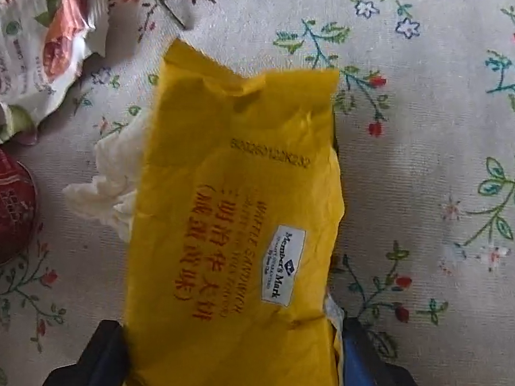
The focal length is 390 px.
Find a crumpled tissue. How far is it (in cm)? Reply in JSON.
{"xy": [115, 182], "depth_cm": 12.5}
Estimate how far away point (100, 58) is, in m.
0.161
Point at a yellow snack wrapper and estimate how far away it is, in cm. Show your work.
Location: (238, 240)
Opposite edges: (126, 252), (331, 255)
Size in pixels = √((331 - 126)² + (255 - 252)²) = 205 px
Actual size ≈ 5.8 cm
Distance from the camera = focal length · actual size / size in pixels = 390 · 5.8 / 205 = 11.0 cm
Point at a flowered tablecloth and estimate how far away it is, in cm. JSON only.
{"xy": [488, 148], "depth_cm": 11.5}
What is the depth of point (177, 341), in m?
0.106
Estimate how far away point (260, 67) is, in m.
0.141
